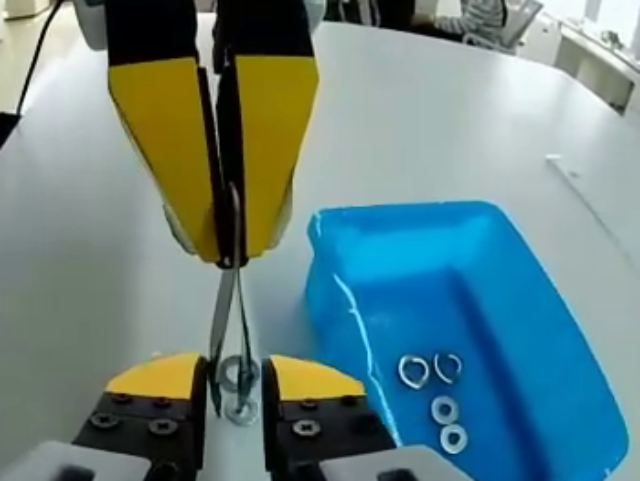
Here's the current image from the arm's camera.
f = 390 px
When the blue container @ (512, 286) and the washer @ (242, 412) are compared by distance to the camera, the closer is the washer.
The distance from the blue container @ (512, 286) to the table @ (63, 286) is 0.246 m.
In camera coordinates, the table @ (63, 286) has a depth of 0.173 m.
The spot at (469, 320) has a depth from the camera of 0.216 m.
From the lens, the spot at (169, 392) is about 0.083 m away.
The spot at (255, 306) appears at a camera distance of 0.198 m.
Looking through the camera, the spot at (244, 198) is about 0.082 m away.
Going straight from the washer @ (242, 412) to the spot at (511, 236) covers 0.166 m.
